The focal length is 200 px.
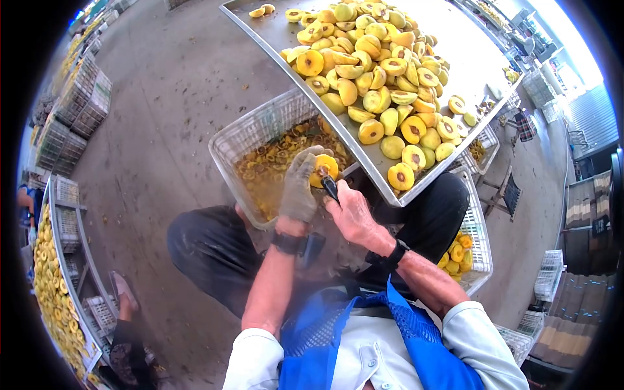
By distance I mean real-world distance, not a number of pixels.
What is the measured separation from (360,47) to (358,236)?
48.7 centimetres

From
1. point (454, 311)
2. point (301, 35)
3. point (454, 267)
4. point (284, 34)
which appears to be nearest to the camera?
point (454, 311)

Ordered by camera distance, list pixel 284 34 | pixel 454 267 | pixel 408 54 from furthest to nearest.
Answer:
pixel 454 267, pixel 284 34, pixel 408 54

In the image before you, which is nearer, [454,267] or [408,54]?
[408,54]

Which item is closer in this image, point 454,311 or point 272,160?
point 454,311

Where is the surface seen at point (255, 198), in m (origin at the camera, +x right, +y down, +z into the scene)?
(-0.246, -0.007, 0.720)

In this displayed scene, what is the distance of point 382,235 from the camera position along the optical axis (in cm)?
35.1

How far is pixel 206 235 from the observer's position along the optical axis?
329 mm

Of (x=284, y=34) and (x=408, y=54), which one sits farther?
(x=284, y=34)

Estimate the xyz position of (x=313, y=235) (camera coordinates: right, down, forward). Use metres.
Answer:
(-0.015, 0.067, 0.376)

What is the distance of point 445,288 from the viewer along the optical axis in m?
0.285

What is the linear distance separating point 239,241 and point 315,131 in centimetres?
62.8

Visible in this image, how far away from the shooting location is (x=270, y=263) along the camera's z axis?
34.8cm

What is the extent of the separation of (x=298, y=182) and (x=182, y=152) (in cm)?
81.4

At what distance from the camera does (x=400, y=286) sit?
41.0cm

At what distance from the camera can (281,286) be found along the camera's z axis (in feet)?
1.125

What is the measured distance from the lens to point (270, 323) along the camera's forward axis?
31.1 cm

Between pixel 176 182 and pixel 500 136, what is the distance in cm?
223.5

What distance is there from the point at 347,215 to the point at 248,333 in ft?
0.942

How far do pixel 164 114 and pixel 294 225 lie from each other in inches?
44.50

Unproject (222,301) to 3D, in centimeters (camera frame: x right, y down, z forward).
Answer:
(-20.2, 20.8, 33.6)

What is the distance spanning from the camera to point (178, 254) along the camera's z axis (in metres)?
0.296

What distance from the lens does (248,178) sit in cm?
74.4
